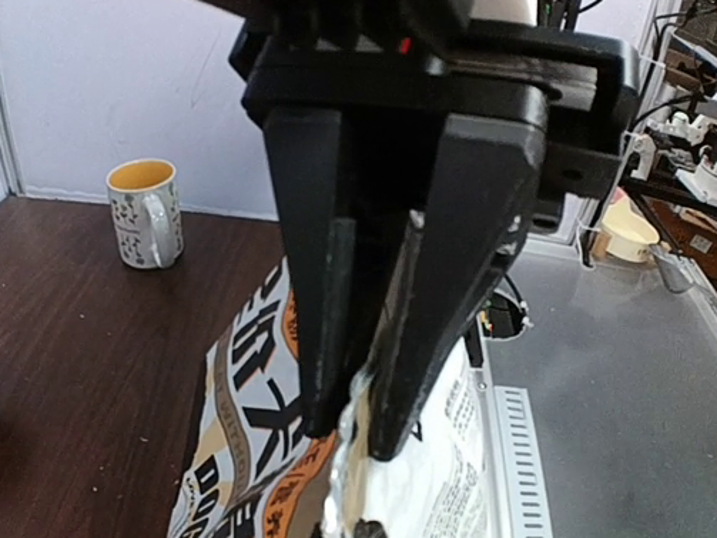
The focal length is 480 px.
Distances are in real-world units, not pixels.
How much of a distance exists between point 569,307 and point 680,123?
70.6 cm

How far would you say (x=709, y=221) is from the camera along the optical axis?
2.02 meters

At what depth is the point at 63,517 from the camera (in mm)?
313

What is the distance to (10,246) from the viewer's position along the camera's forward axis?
23.06 inches

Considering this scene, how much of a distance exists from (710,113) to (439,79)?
774 mm

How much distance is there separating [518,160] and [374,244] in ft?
0.18

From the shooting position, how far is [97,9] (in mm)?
570

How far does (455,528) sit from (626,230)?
0.69 m

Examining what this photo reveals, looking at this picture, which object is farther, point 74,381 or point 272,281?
point 74,381

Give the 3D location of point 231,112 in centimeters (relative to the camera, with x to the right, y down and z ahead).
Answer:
(-18.5, -23.3, 66.7)

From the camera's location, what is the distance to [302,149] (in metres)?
0.11

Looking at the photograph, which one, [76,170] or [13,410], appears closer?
[13,410]

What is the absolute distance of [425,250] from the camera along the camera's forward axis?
0.324 feet

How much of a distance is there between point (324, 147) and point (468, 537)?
17.8 centimetres

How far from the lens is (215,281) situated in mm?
579

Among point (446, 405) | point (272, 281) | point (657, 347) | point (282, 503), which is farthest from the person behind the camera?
point (657, 347)

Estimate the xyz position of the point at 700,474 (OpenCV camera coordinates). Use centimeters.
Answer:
(38.7, 22.3, 41.1)

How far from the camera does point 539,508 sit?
0.38 m

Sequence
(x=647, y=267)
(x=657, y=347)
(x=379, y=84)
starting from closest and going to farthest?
(x=379, y=84), (x=657, y=347), (x=647, y=267)

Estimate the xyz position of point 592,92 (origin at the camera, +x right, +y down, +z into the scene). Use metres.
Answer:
(0.052, -0.040, 0.093)

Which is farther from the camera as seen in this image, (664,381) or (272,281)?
(664,381)

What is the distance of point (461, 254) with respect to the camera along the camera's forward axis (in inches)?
3.79

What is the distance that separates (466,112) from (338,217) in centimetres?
3.7
